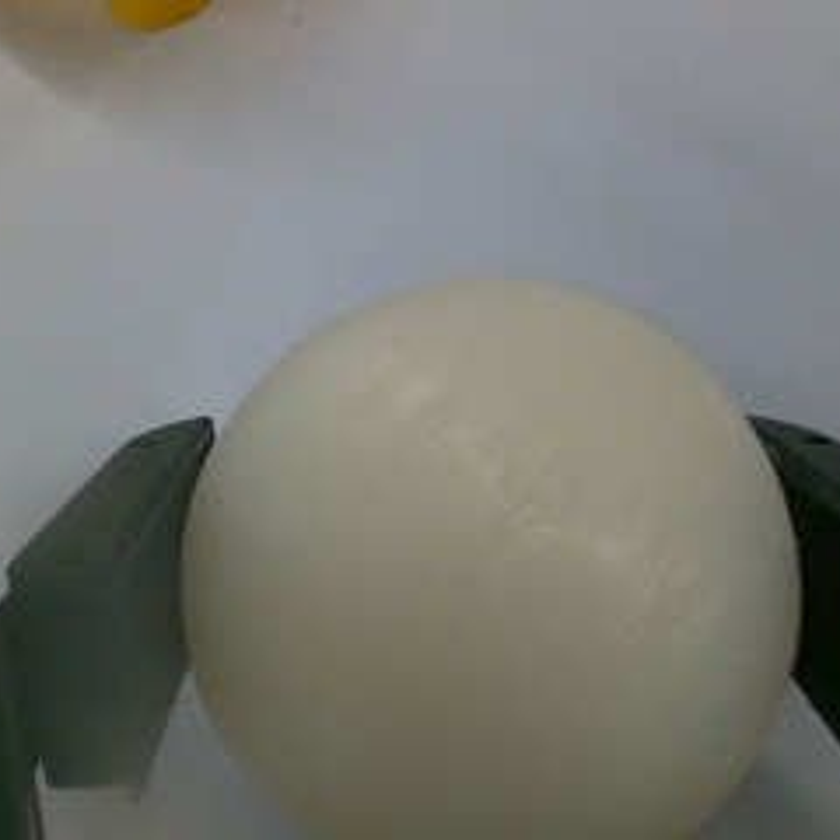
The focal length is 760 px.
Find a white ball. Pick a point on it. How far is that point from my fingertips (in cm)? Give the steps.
Where the fingertips would meet: pixel (464, 463), depth ≈ 11.2 cm
White ball: pixel (491, 561), depth ≈ 6.5 cm
Ahead = object depth - fingertip depth = 6.5 - 11.2 = -4.7 cm
Right of the fingertips ≈ -0.1 cm
Down from the fingertips ≈ 0.6 cm
Distance = sqrt(ahead^2 + right^2 + down^2) = sqrt((-4.7)^2 + (-0.1)^2 + 0.6^2) = 4.7 cm
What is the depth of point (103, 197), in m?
0.16
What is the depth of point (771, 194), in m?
0.14
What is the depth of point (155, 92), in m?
0.17
